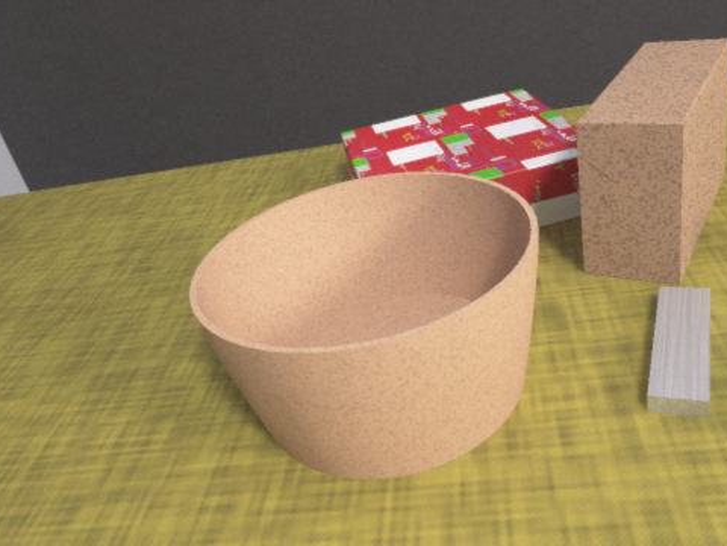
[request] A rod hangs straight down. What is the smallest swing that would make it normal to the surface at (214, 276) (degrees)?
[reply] 84°
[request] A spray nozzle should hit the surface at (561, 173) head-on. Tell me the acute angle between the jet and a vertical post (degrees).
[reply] 90°
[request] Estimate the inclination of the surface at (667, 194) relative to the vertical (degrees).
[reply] 0°
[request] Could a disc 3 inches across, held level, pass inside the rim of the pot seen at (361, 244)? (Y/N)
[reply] Y
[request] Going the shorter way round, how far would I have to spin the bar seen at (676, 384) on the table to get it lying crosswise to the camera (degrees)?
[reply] 67°
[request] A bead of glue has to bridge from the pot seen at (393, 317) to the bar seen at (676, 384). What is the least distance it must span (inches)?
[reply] 2 inches
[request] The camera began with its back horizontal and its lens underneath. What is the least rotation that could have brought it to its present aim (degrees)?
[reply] 61°
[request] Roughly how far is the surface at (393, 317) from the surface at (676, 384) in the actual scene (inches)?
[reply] 5 inches
